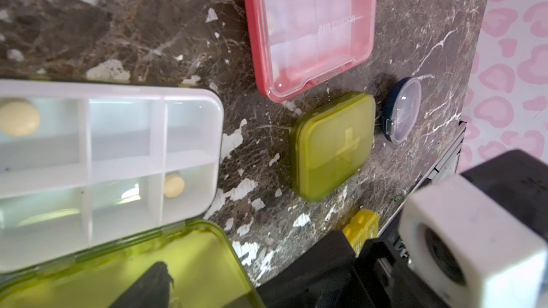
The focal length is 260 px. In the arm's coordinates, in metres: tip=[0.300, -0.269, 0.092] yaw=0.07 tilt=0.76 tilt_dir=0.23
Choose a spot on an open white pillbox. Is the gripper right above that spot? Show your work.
Open white pillbox: pixel (87, 170)
Going straight down, the gripper lands at: (192, 193)
Offset right in the picture ≈ -0.040 m
Offset up in the picture ≈ 0.025 m
Picture right, in the arm's axes = (cos(yaw), sin(yaw)) = (cos(0.07), sin(0.07)) = (0.998, 0.070)
Picture up, in the arm's axes = (-sin(yaw), cos(yaw)) = (-0.070, 0.998)
Move = offset right × picture right + offset up × picture up = -0.040 × (0.998, 0.070) + 0.025 × (-0.070, 0.998) = (-0.042, 0.022) m
Target = tip + move = (0.300, -0.269) + (-0.042, 0.022) = (0.258, -0.247) m
Distance to move = √((-0.042)² + 0.022²) = 0.047 m
Lined up (within 0.02 m)? 0.047 ≥ 0.02, so no
